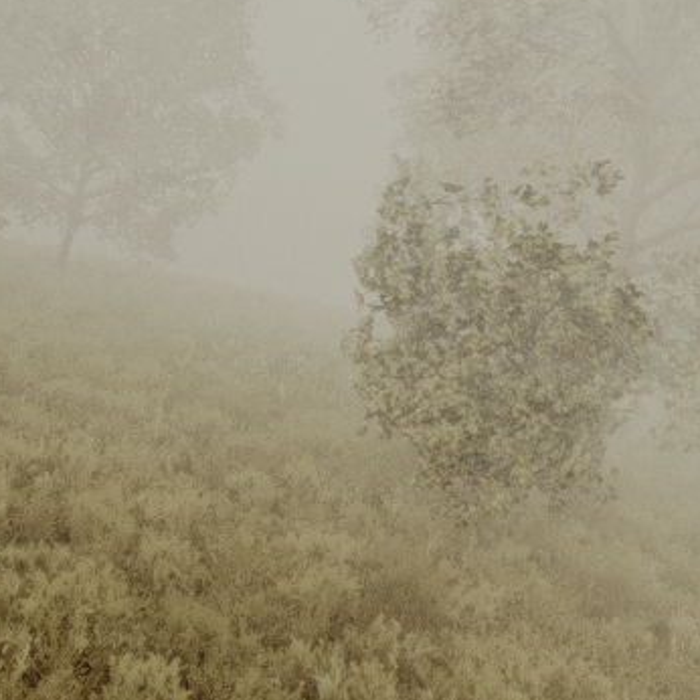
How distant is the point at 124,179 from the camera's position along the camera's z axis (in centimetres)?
2606

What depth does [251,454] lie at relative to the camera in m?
7.66

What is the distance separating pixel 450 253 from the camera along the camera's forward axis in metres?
7.55

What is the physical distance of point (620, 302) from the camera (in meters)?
7.03

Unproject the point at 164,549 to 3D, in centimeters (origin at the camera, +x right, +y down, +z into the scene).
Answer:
(-148, 155, 509)

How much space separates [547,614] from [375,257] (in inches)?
172

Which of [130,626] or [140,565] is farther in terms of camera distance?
[140,565]

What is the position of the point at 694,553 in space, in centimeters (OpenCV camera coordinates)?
(431, 253, 920)

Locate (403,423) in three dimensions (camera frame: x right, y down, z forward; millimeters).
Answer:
(538, 772, 7301)

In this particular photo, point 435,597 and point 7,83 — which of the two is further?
point 7,83

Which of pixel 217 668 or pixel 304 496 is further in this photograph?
pixel 304 496

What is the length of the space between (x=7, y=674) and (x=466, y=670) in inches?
104

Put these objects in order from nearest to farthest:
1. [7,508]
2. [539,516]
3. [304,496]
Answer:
1. [7,508]
2. [304,496]
3. [539,516]

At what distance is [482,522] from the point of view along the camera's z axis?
796cm

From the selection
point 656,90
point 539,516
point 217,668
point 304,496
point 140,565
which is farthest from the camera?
point 656,90

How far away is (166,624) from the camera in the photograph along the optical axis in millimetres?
4301

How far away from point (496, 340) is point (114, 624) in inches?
181

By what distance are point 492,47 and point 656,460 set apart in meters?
8.05

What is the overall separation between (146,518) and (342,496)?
2696 mm

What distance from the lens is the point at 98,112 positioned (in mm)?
18363

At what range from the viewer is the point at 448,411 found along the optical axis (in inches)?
295

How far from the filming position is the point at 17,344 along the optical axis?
10.3 m

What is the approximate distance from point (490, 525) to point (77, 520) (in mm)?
5150
